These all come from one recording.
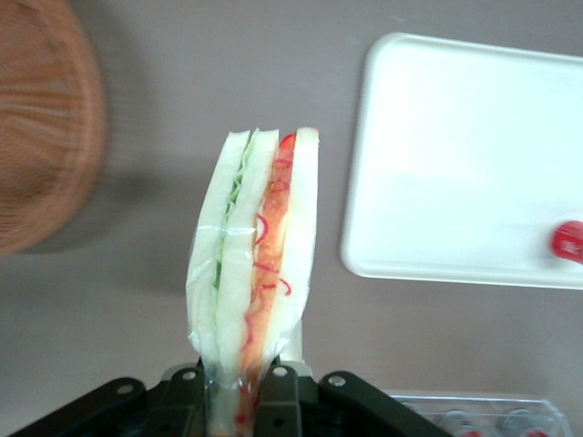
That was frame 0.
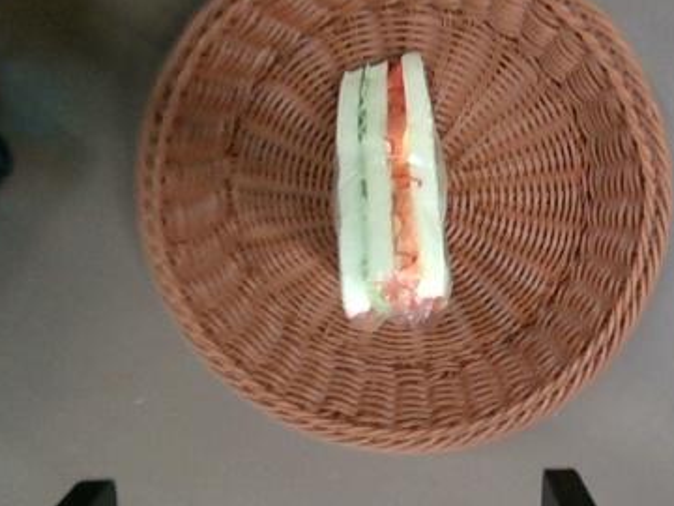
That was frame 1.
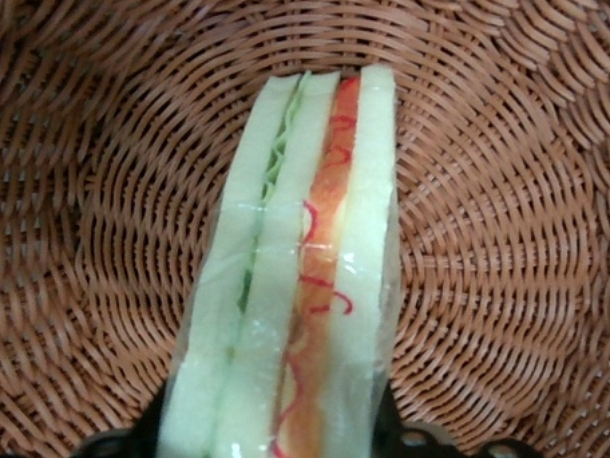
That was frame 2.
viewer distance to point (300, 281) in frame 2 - 0.14 m.
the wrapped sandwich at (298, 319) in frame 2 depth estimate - 0.13 m.
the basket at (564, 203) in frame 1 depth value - 0.42 m.
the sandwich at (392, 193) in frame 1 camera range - 0.35 m.
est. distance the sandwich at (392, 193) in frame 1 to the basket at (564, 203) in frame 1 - 0.13 m.
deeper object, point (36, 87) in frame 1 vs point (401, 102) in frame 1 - Point (36, 87) in frame 1.
